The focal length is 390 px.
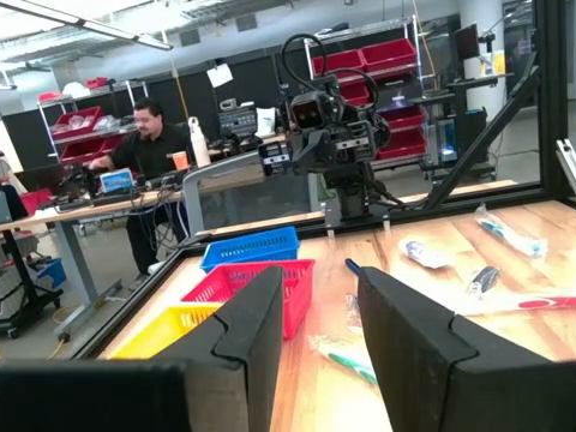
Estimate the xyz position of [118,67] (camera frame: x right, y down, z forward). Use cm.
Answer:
(-199.8, -174.3, 455.8)

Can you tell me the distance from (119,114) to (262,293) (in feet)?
17.214

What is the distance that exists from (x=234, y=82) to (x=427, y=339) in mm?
4838

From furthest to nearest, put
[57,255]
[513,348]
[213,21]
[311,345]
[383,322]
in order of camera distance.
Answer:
[213,21] → [57,255] → [311,345] → [383,322] → [513,348]

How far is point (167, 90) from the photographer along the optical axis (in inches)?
181.68

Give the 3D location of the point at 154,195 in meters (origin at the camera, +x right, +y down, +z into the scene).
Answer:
(-0.749, -0.117, 2.175)

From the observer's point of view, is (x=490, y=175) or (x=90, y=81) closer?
(x=490, y=175)

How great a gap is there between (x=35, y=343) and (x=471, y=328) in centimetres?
300.0

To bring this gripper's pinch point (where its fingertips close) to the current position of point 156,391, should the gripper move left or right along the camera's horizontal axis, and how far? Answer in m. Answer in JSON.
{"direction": "left", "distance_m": 0.022}

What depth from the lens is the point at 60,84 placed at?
181.80 inches

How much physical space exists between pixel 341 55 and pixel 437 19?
101.0 cm

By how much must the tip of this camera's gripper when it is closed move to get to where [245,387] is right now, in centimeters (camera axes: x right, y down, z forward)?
(-1.7, 0.7, -4.9)

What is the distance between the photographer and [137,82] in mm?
4569

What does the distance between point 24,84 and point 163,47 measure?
1.822m

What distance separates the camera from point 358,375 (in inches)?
14.58

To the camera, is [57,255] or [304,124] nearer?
[304,124]

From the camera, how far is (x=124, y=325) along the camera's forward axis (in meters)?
0.566

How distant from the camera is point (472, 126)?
11.762ft

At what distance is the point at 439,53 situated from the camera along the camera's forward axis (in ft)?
12.846

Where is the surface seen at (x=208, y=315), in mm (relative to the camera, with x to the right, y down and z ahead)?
(-93, 116, 453)

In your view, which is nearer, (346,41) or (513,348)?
(513,348)

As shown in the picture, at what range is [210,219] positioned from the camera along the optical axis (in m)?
1.128

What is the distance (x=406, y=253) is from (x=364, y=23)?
427.7 cm

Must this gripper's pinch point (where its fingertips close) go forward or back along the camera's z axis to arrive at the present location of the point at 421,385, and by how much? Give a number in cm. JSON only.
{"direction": "back", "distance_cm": 4.1}

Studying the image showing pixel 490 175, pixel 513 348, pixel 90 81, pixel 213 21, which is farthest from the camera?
pixel 90 81

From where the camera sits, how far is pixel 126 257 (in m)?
3.628

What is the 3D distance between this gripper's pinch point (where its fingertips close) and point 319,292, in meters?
0.448
